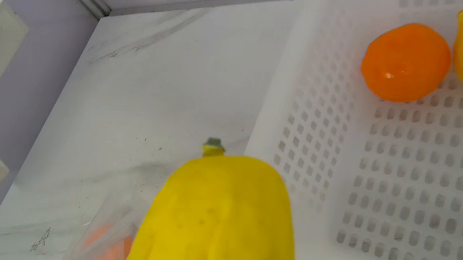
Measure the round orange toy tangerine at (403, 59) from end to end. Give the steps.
Actual span ≈ 5.8 cm
Edge pixels: (386, 33), (427, 95)
Span in pixels = √((427 - 386)² + (95 - 33)²) = 74 px
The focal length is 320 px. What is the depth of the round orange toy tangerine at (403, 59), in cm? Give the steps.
Depth = focal length × actual span / span in pixels = 320 × 5.8 / 74 = 25.1 cm
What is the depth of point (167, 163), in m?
0.413
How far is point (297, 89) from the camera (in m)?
0.245
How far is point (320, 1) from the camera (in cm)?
25.7
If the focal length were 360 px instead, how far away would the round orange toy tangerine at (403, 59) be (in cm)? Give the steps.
Depth = focal length × actual span / span in pixels = 360 × 5.8 / 74 = 28.2 cm
